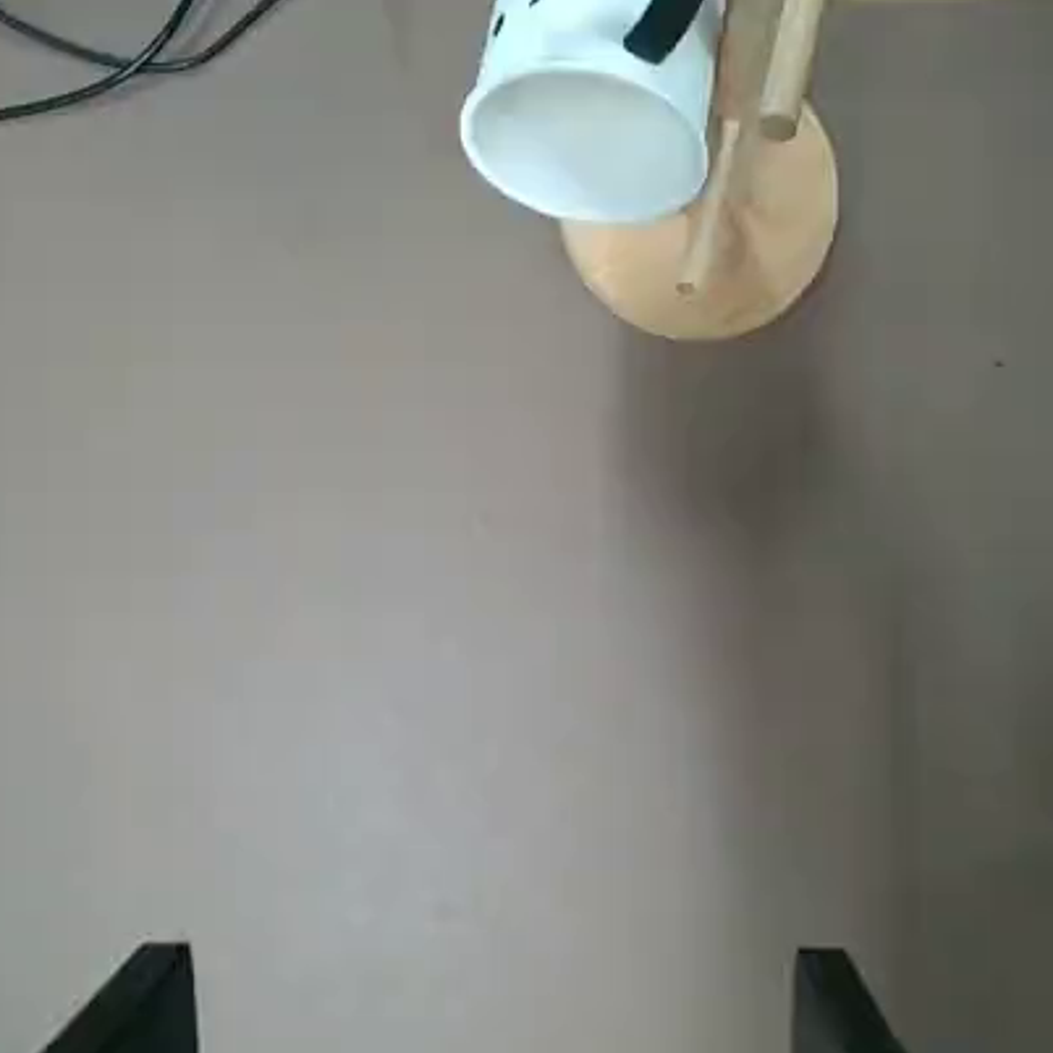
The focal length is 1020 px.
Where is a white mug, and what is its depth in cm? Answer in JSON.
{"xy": [593, 92], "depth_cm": 34.8}
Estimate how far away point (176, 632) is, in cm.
58.7
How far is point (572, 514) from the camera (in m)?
0.58
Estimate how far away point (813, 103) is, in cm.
55.2
